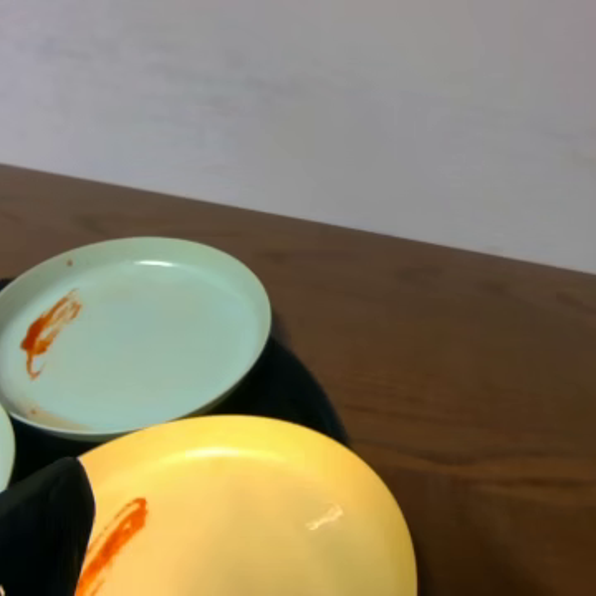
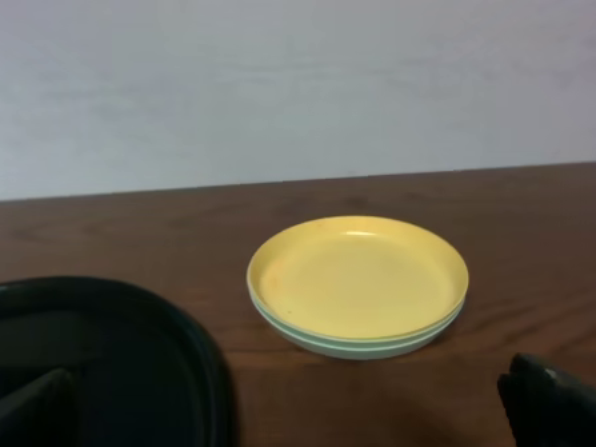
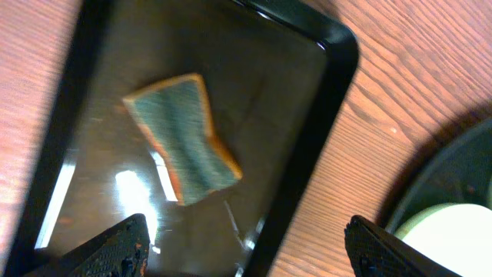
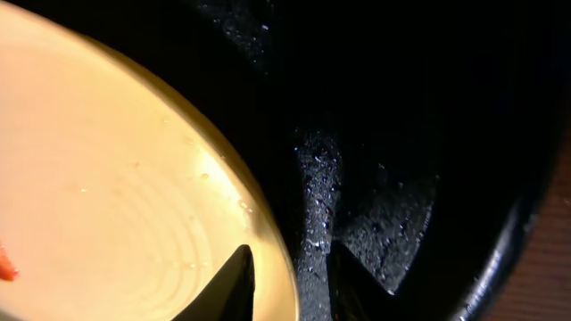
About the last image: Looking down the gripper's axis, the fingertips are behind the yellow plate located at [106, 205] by 1.7 cm.
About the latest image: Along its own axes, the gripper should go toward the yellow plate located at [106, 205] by 6.5 cm to the left and 1.2 cm up.
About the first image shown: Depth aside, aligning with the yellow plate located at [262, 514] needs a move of 3.8 cm to the left and 13.4 cm down.
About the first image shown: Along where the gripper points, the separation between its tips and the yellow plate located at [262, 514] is 12.1 cm.
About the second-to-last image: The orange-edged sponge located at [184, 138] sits 10.3 cm from the gripper's fingertips.
